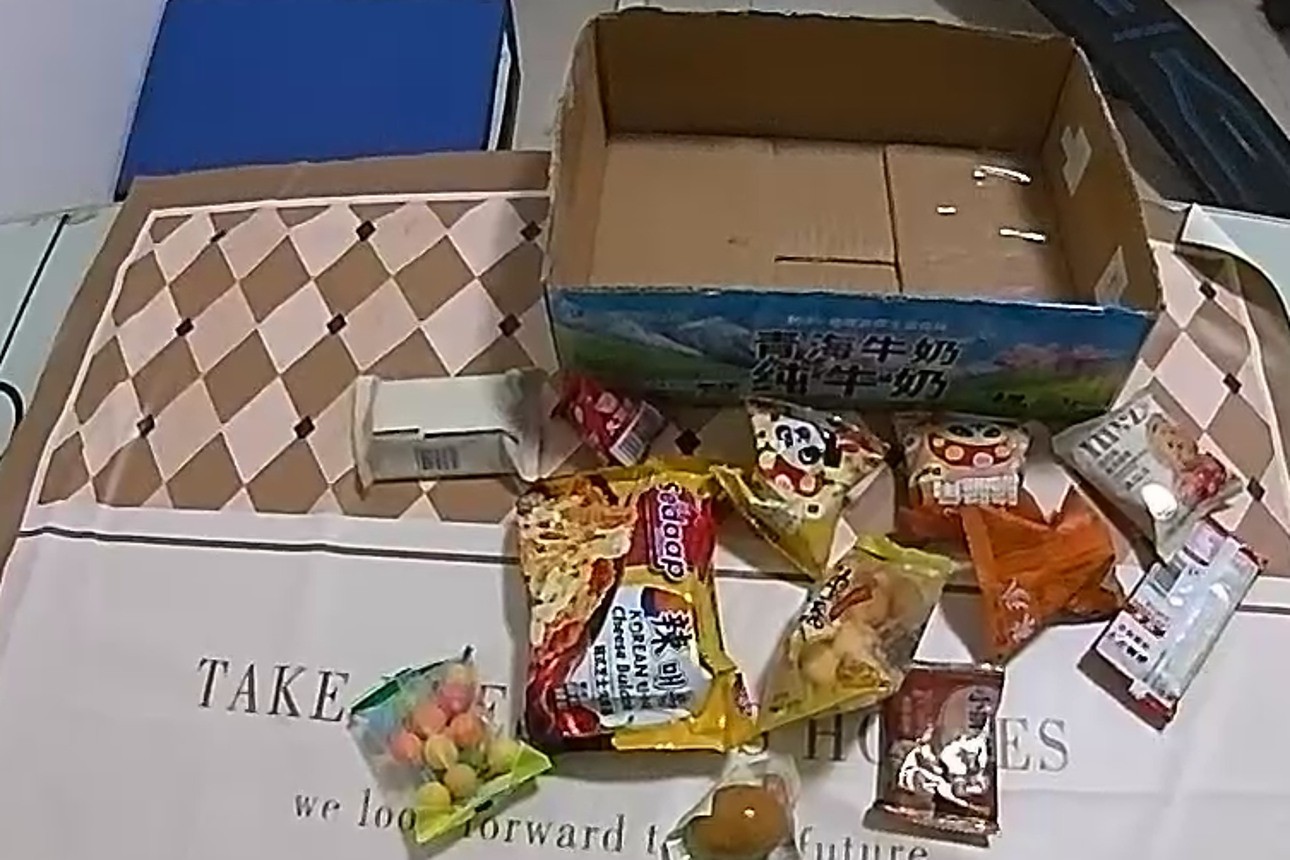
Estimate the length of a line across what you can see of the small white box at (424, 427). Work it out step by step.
Actual size ~ 12.0 cm
Opposite edges: (351, 429), (555, 424)
Size in pixels = sqrt((555 - 351)**2 + (429 - 424)**2) = 204 px
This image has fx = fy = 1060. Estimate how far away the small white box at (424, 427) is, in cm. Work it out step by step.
Depth = focal length * actual size / size in pixels = 1060 * 12.0 / 204 = 62.4 cm
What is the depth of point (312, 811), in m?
0.51
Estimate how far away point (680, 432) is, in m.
0.59
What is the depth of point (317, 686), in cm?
53.7
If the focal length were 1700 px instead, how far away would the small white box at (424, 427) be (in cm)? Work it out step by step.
Depth = focal length * actual size / size in pixels = 1700 * 12.0 / 204 = 100.0 cm
